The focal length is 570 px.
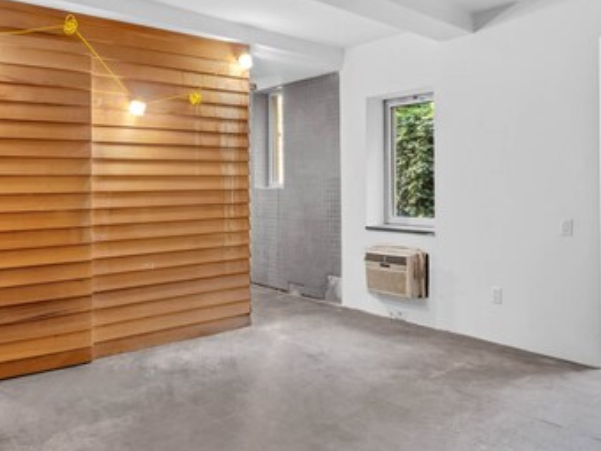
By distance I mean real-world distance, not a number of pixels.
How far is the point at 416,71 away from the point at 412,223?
4.61ft

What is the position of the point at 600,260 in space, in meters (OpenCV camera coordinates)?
(1.97, 0.22, 3.75)

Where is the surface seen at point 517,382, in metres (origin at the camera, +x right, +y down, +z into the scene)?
(1.32, 0.95, 3.53)

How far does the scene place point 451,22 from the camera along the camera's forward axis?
13.5ft

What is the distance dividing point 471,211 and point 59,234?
3049mm

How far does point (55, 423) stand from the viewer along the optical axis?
3.05 metres

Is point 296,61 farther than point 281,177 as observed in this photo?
No

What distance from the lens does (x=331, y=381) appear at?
3.60 meters

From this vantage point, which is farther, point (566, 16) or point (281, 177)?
point (281, 177)

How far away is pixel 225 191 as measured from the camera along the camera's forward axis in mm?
4824

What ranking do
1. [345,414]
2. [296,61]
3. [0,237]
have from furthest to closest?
[296,61] > [0,237] > [345,414]

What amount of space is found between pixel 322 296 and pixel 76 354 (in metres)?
2.69

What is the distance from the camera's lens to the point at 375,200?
215 inches

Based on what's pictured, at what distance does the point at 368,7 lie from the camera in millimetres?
3640

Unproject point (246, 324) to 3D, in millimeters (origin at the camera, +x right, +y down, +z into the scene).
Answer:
(-466, 845, 5004)

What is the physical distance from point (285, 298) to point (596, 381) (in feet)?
10.8

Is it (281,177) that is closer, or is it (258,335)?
(258,335)

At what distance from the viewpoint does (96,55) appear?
13.1 ft

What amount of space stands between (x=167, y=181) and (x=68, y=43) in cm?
123

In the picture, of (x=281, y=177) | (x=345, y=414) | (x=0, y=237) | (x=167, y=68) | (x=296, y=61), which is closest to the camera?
(x=345, y=414)

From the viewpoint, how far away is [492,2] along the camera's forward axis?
4.08 meters

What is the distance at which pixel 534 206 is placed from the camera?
4060 millimetres

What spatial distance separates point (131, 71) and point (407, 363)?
288 cm
